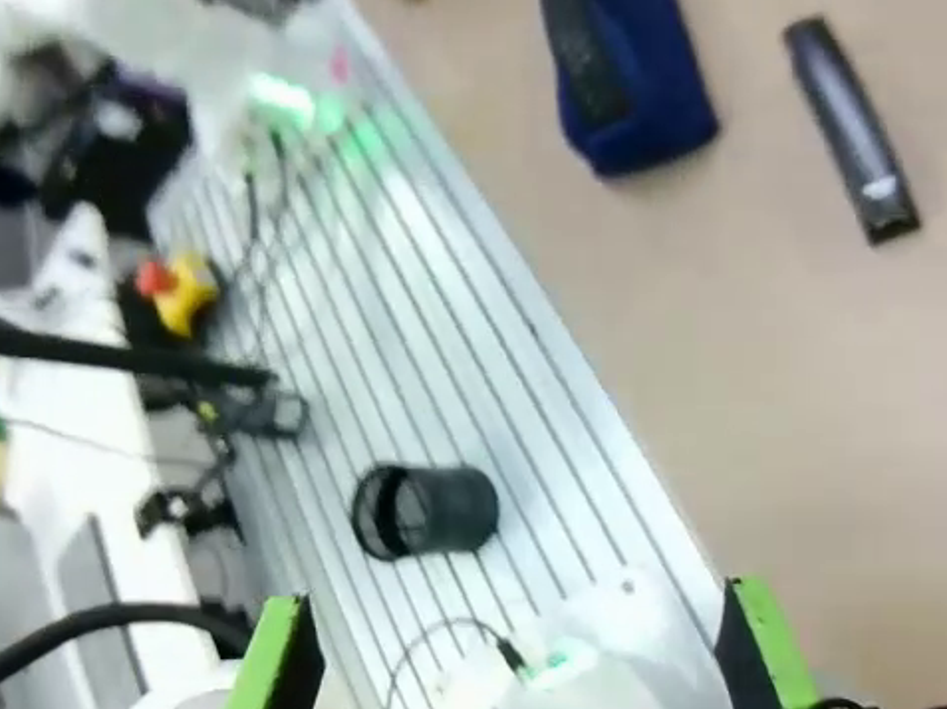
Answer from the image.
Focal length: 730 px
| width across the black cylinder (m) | 0.07 |
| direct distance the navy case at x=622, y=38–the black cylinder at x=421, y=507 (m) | 0.37 |
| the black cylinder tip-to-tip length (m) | 0.12 |
